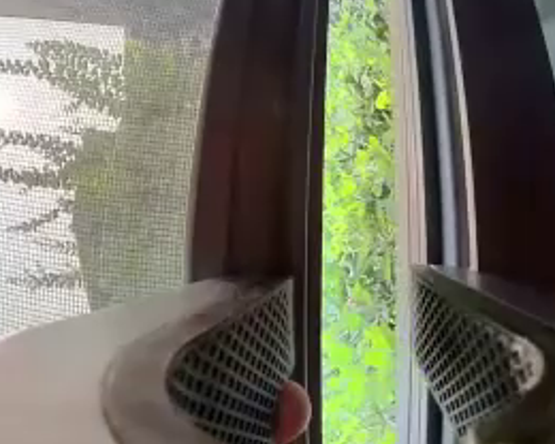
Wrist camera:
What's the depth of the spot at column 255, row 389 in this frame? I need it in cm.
9.5
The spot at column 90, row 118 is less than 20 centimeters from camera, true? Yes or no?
no
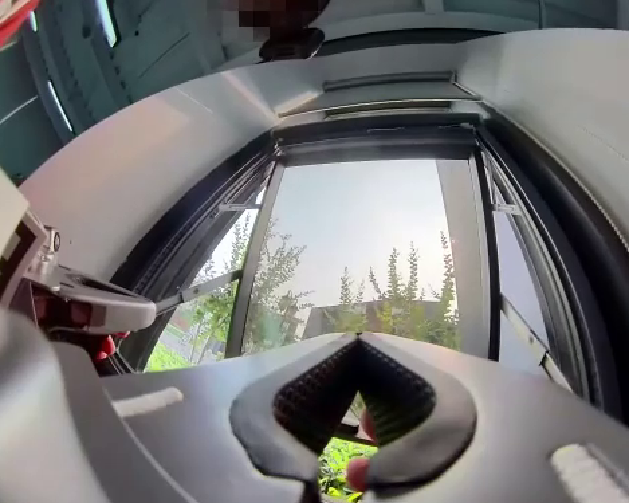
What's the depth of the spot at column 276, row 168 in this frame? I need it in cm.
70.0
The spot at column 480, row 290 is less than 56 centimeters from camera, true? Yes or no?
yes
